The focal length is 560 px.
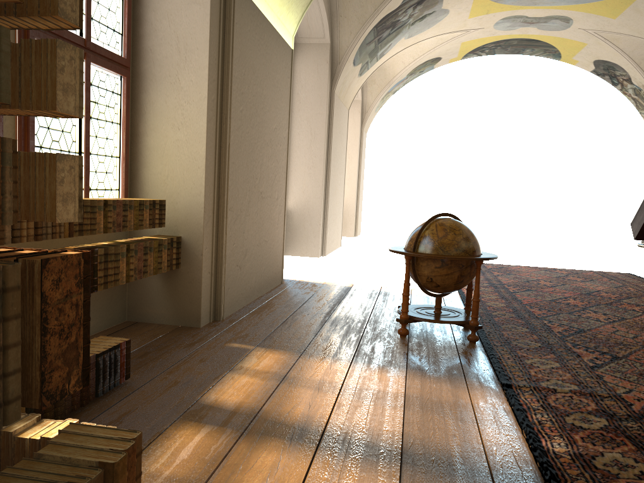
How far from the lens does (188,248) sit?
20.7 ft

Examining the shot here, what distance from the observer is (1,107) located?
2142 mm

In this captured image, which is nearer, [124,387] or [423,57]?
[124,387]

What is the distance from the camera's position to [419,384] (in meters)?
4.81

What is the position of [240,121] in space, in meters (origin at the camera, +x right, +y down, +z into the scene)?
(-1.02, -1.49, 7.03)

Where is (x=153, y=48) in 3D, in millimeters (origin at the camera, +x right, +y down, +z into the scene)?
(-1850, -2124, 6211)

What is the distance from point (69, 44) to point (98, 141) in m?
3.78

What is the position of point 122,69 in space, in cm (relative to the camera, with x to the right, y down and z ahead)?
(-211, -182, 597)

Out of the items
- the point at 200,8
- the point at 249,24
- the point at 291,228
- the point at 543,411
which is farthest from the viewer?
the point at 291,228

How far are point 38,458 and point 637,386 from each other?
4.87 m

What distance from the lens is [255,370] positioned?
493 centimetres

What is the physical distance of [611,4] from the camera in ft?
51.8

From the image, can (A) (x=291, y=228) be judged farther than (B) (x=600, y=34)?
No

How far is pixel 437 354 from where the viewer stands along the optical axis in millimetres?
5751

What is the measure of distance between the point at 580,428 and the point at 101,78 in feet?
17.5

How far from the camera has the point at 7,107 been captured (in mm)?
2140

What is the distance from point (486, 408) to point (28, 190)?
3546mm

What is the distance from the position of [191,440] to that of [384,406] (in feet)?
4.96

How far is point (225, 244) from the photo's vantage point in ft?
22.1

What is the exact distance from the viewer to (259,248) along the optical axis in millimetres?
8260

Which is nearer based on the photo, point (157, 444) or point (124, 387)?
point (157, 444)

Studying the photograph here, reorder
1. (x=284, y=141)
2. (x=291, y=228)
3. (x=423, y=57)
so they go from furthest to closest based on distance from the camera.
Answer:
(x=423, y=57) > (x=291, y=228) > (x=284, y=141)

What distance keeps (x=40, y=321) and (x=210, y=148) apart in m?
4.46
